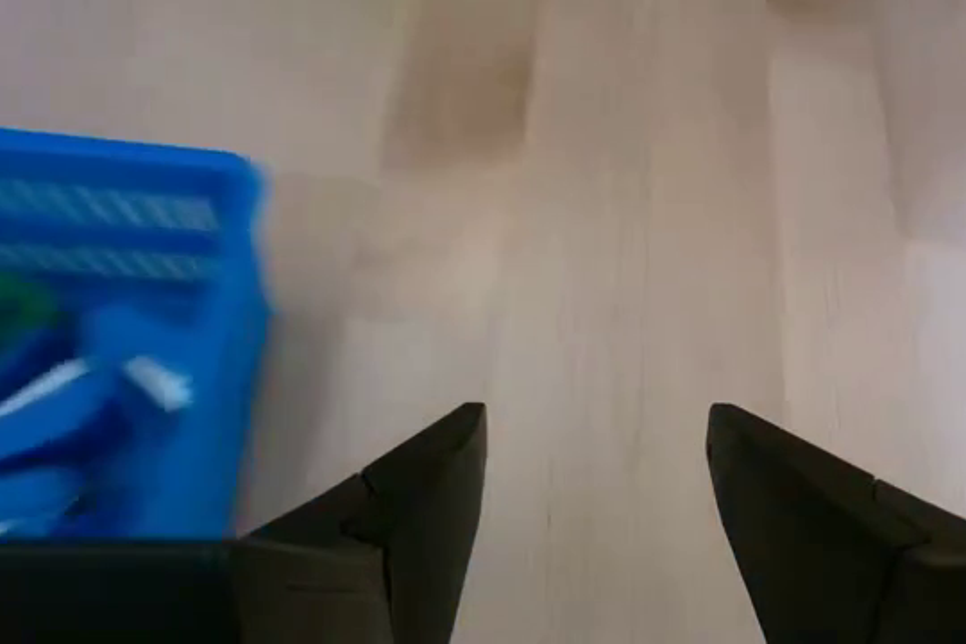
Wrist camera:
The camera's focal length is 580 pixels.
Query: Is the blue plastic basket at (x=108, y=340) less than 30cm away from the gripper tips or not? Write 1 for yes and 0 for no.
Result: 1
